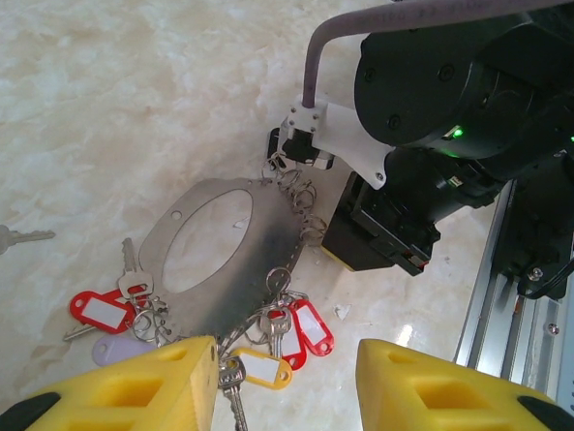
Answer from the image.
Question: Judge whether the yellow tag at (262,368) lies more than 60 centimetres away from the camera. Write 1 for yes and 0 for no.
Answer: 0

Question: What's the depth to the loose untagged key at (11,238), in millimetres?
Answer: 296 millimetres or so.

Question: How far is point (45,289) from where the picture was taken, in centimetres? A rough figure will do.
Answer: The depth is 28 centimetres.

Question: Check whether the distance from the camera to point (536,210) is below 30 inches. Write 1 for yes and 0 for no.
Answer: 1

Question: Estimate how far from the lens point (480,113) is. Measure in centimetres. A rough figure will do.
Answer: I'd say 14 centimetres.

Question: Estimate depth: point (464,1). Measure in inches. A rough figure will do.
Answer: It's roughly 4 inches from the lens.

